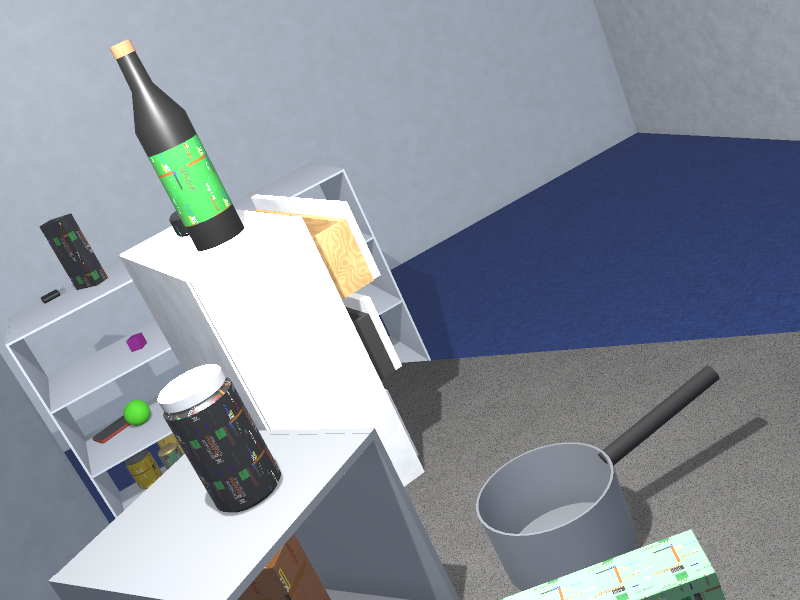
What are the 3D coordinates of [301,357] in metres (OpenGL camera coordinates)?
(-0.138, -0.080, -1.299)

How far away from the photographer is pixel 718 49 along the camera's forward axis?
404.8cm

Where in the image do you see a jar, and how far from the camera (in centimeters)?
(219, 438), 94.5 centimeters

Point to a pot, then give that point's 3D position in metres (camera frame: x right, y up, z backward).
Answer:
(565, 494), at (0.212, -0.249, -1.194)

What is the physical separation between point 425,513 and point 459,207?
11.181ft

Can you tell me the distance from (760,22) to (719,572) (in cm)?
328.7

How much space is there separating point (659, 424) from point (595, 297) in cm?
227.7

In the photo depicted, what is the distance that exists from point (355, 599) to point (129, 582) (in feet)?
1.137

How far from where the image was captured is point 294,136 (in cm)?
425.9

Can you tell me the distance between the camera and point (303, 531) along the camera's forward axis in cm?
119.6

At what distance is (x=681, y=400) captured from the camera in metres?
1.114

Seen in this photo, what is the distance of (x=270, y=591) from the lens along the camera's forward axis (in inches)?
40.83

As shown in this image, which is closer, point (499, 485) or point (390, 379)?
point (499, 485)

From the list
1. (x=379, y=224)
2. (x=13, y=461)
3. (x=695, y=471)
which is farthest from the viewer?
(x=379, y=224)

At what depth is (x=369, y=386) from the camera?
4.454 ft

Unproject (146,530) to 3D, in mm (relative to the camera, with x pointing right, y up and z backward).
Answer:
(-281, -256, -1032)

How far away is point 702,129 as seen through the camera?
4.425m

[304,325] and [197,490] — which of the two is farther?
[304,325]

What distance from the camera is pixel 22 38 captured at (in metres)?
3.773
